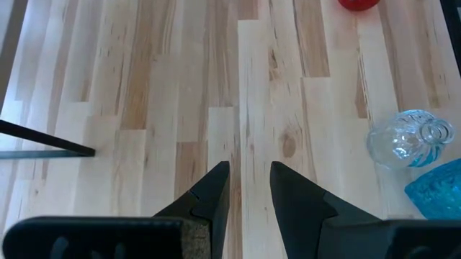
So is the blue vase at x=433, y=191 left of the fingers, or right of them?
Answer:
right
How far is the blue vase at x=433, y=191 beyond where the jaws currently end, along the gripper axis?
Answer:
about 10.4 cm
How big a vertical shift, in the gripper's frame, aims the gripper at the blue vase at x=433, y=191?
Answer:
down by 8.2 cm
